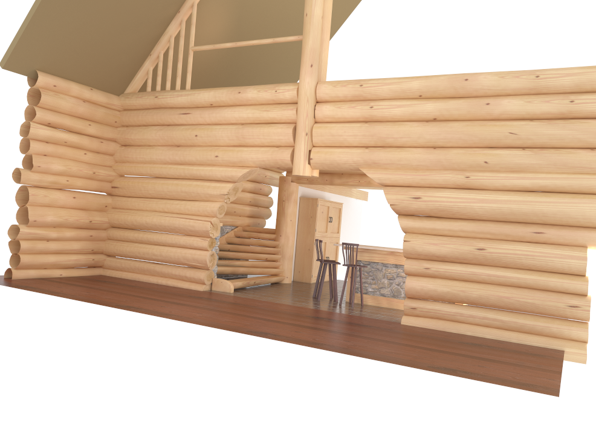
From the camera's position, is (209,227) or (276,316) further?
(209,227)

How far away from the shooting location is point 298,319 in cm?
911

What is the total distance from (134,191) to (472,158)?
784 centimetres

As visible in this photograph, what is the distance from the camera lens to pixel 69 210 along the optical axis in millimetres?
12113

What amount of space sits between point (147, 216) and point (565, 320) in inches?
349

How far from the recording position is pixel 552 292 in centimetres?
863

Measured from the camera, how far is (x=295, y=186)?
14.7 meters

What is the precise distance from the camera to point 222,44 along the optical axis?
11966mm

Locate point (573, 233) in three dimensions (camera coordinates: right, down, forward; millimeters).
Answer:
(4357, 158, 8519)

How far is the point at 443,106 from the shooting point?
375 inches

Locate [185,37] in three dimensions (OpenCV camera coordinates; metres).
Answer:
(-2.76, -4.60, 13.22)

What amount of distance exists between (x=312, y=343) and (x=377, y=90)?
202 inches

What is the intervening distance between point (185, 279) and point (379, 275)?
169 inches

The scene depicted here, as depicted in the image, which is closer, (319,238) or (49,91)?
(49,91)

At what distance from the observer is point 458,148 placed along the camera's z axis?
9.45 m

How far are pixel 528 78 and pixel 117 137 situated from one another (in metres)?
9.22

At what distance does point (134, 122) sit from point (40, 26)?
3.05m

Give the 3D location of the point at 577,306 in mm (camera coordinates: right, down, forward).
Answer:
(4338, 1271, 8346)

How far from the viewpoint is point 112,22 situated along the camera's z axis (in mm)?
11559

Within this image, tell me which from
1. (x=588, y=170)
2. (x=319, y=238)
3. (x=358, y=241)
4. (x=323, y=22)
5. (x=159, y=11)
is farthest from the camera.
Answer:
(x=358, y=241)

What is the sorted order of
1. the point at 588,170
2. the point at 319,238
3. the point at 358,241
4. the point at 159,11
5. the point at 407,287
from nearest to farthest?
the point at 588,170
the point at 407,287
the point at 159,11
the point at 319,238
the point at 358,241

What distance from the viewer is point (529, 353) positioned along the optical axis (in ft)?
26.1

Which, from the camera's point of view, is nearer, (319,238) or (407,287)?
(407,287)
